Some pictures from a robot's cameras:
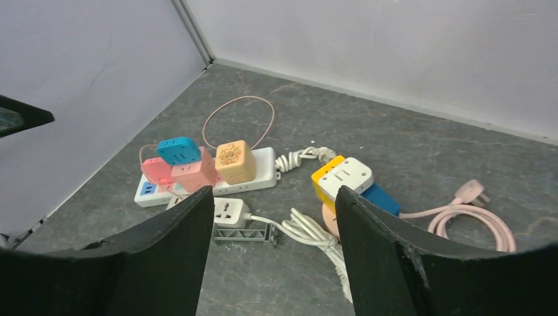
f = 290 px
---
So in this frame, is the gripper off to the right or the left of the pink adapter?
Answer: right
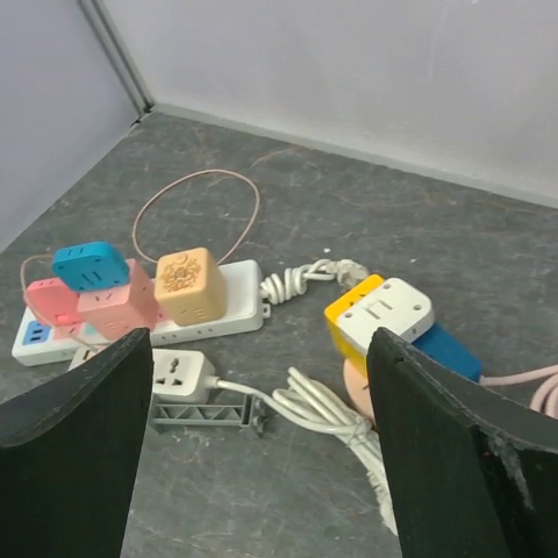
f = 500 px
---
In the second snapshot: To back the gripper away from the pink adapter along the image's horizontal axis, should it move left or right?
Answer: right
